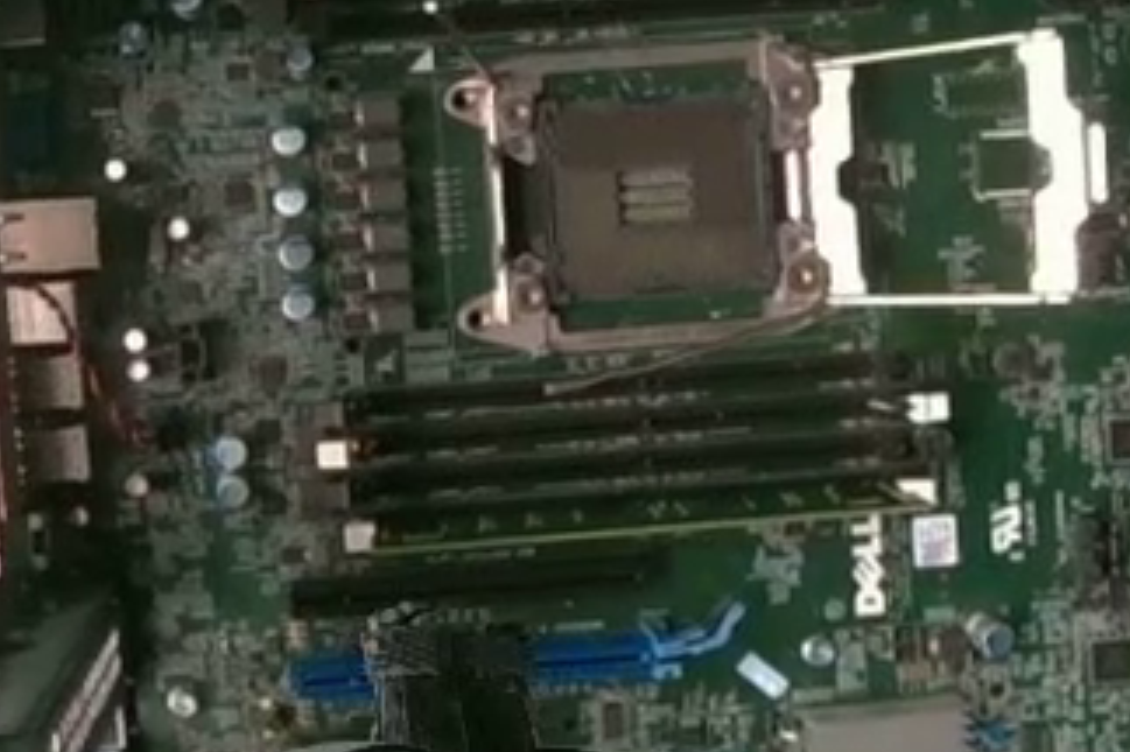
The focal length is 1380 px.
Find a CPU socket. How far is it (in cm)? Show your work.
Pixel: (645, 166)
Edges: (487, 208), (801, 187)
Apparent size = sqrt((801 - 487)**2 + (208 - 187)**2) = 315 px
True size ~ 8.0 cm
Distance = focal length * true size / apparent size = 1380 * 8.0 / 315 = 35.0 cm
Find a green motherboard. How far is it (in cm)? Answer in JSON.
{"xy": [474, 155], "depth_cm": 35.1}
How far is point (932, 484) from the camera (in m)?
0.336
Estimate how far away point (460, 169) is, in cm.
35.1
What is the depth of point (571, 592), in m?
0.352
